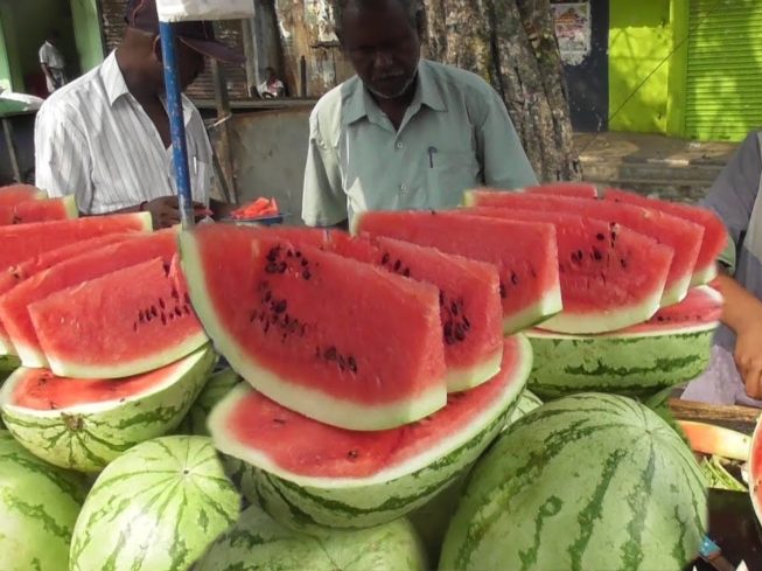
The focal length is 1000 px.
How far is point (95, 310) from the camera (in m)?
1.06
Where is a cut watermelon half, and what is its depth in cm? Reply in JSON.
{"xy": [358, 459], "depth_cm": 78.9}
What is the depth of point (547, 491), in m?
0.86
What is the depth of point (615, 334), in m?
1.01
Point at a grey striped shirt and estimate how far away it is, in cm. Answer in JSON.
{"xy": [111, 146], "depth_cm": 200.8}
